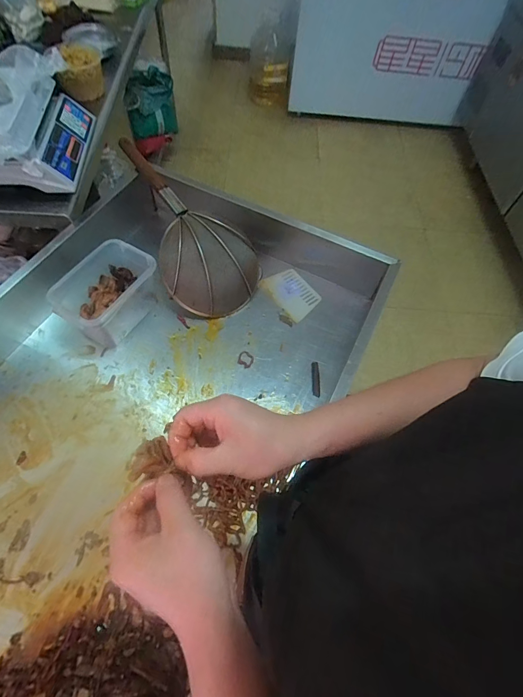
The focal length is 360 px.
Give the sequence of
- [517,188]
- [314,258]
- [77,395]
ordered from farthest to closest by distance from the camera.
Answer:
[517,188], [314,258], [77,395]

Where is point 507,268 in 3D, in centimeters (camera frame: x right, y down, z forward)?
(102.7, -33.4, 151.4)

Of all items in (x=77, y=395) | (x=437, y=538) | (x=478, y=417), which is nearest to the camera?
(x=437, y=538)

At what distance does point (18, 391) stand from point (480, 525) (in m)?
0.924

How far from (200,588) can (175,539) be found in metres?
0.038

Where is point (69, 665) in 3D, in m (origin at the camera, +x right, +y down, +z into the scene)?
(-0.315, 0.520, 0.593)

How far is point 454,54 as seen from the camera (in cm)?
98.0

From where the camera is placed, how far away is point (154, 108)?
1755mm

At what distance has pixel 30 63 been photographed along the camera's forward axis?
2.663 feet

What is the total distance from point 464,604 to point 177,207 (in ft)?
3.103

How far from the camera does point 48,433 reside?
80.0cm

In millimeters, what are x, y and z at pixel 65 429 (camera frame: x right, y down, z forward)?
(-438, 181, 809)

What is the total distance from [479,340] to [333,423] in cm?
145.6

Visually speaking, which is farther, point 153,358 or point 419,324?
point 419,324

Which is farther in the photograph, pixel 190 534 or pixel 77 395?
pixel 77 395

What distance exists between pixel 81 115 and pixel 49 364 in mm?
654

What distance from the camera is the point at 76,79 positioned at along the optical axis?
99.0 cm

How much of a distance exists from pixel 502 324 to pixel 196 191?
132.6cm

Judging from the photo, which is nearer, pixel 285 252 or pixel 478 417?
pixel 478 417

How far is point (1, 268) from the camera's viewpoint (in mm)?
1240

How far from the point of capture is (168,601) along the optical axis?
0.847ft

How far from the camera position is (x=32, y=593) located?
654mm

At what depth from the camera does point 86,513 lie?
73.4 cm
